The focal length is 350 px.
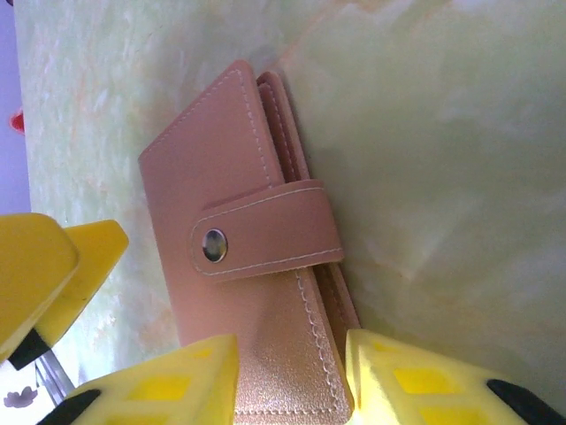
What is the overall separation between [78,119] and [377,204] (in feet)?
0.89

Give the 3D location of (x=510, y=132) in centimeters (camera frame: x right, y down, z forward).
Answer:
(4.4, -1.6, 6.7)

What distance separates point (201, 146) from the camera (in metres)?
0.12

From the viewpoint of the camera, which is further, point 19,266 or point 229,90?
point 229,90

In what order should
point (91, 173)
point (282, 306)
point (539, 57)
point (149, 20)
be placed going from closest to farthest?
point (539, 57) → point (282, 306) → point (149, 20) → point (91, 173)

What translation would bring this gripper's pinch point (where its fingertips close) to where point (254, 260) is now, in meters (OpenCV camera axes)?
(-0.010, -0.024, 0.000)

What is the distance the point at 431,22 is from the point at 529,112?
0.03 meters

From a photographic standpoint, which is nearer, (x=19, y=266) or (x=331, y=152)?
(x=19, y=266)

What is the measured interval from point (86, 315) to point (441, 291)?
0.31 m

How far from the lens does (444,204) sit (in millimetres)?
77

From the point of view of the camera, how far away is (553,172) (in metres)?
0.06

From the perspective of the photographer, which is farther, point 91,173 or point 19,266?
point 91,173

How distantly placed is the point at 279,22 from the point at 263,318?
9.1 cm

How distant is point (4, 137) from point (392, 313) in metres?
0.58

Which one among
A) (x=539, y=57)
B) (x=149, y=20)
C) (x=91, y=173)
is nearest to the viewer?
(x=539, y=57)

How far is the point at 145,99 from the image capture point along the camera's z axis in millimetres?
181

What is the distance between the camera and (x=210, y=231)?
103 millimetres

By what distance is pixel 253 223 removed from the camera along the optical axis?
0.306 ft

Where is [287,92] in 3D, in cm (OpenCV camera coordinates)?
(0.1, -3.8, 10.8)

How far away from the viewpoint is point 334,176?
0.322 feet

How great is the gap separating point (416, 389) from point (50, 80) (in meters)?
0.39

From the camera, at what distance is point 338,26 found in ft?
0.31

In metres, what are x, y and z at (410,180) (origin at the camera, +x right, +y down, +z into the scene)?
(0.030, -0.008, 0.082)

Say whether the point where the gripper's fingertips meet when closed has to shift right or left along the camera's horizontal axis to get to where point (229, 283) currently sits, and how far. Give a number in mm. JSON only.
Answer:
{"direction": "left", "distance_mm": 19}

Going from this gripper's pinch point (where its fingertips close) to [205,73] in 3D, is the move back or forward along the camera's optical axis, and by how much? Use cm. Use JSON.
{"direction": "forward", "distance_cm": 4.7}

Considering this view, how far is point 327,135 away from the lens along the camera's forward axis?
0.10 metres

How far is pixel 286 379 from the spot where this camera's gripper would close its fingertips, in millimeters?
9
